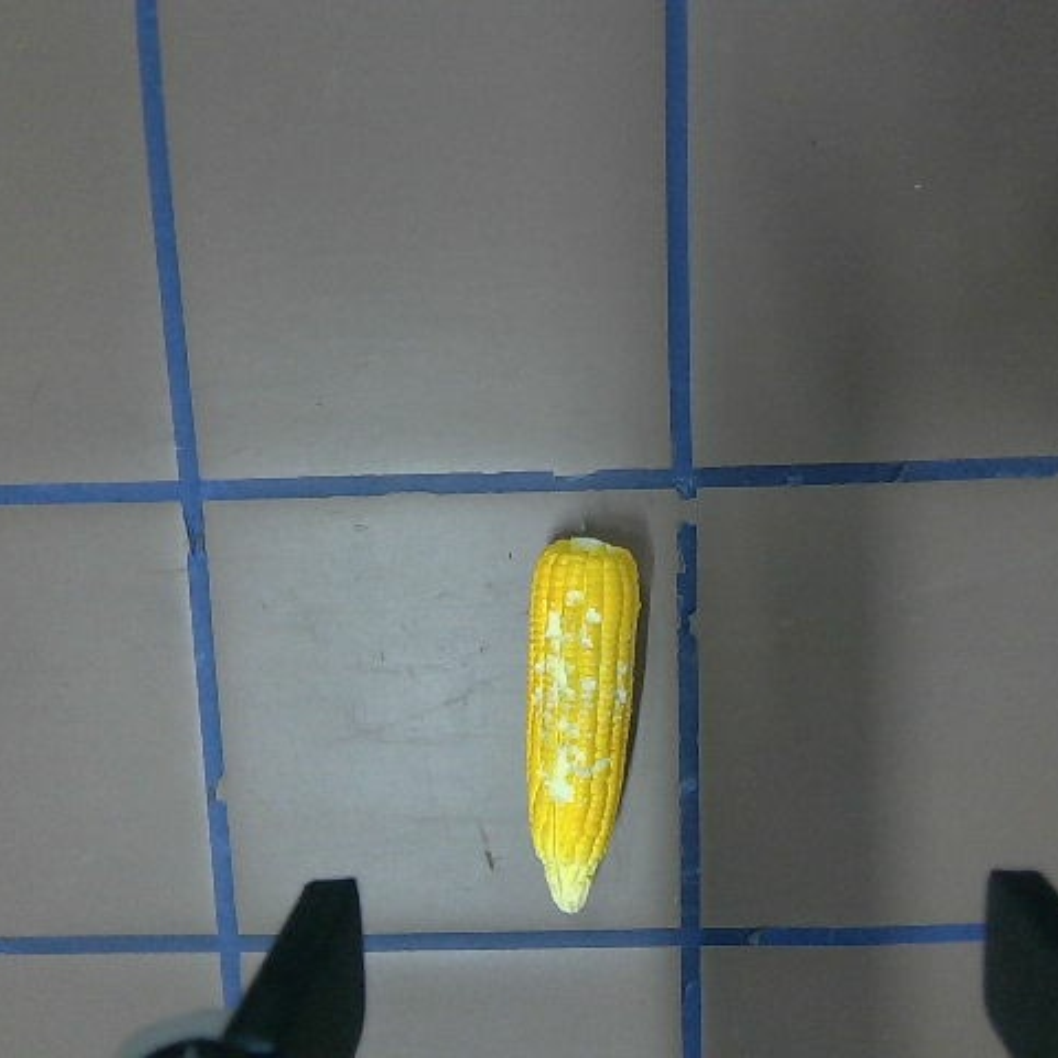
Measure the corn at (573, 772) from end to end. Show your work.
Physical size ~ 17.4 cm
Opposite edges: (565, 910), (588, 539)
Size in pixels = sqrt((588 - 565)**2 + (910 - 539)**2) = 372 px
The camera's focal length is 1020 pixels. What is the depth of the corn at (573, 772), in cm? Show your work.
Distance from the camera = focal length * physical size / size in pixels = 1020 * 17.4 / 372 = 47.7 cm
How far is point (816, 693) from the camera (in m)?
0.497
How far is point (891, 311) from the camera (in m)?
0.468
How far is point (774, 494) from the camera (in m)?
0.482
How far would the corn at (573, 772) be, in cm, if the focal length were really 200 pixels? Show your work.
Distance from the camera = focal length * physical size / size in pixels = 200 * 17.4 / 372 = 9.4 cm
